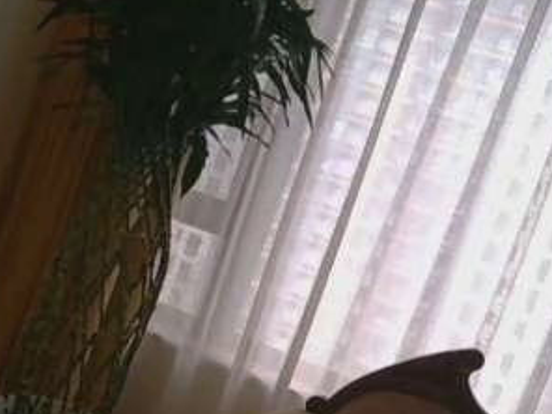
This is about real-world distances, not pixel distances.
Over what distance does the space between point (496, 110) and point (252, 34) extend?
3.514 ft

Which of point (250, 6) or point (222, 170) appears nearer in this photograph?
point (250, 6)

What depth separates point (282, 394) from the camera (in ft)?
8.120

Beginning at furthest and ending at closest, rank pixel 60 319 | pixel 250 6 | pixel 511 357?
pixel 511 357
pixel 60 319
pixel 250 6

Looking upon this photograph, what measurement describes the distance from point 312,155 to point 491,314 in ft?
2.606

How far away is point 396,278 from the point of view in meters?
2.417

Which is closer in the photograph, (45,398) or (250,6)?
(250,6)

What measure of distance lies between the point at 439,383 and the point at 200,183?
1.205 meters

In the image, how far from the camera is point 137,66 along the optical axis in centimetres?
183.0

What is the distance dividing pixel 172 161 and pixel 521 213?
3.725ft

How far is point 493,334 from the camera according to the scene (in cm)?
231.9

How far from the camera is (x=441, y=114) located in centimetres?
243.3

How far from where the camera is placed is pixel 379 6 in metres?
2.525

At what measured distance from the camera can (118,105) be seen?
6.096 feet

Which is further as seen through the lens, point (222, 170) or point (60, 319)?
point (222, 170)

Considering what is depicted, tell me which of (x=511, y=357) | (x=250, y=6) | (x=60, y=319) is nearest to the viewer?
(x=250, y=6)

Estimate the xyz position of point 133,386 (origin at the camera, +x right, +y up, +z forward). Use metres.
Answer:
(-0.525, -0.663, 2.657)

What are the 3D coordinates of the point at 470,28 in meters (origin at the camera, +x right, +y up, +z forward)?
(0.629, 0.570, 2.435)

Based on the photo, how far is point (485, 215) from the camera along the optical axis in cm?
236.5

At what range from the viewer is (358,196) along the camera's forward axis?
2475 millimetres

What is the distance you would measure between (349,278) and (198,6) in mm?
1090

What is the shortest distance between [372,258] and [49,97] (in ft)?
4.119

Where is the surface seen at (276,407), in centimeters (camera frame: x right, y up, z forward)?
(0.4, -68.6, 246.0)
